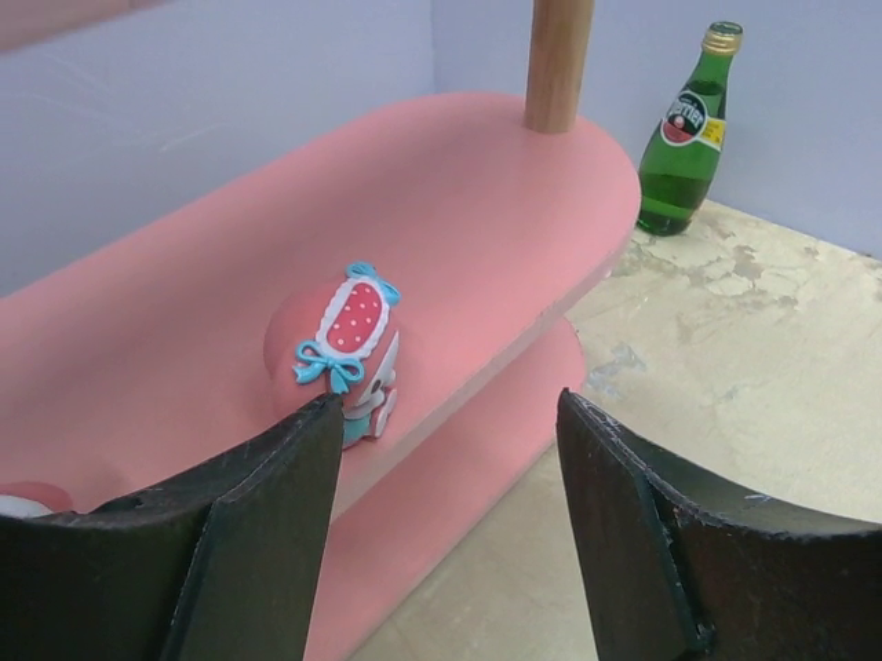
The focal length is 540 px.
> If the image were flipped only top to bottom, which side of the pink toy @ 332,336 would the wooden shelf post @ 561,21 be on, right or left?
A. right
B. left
A. right
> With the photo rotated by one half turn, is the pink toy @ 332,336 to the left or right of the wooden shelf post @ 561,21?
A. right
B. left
A. right
